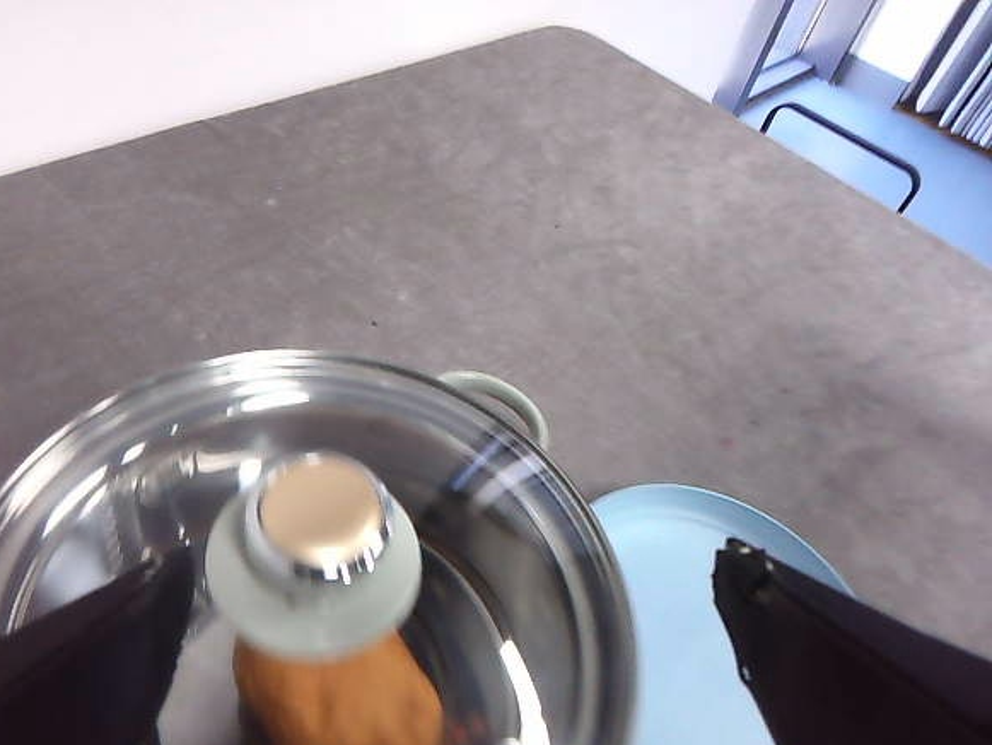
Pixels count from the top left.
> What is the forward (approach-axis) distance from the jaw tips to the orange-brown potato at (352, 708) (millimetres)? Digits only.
122
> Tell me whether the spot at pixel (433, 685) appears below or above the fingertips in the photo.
below
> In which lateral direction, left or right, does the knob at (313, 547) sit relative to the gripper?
left
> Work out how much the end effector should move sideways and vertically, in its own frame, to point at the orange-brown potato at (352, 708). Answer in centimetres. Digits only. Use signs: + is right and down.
(-4.0, 13.7)
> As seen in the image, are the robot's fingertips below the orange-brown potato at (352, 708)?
no
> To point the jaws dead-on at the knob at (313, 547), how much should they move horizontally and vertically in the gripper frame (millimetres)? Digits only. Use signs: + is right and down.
(-45, 52)
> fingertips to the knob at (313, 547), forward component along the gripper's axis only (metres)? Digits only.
0.094
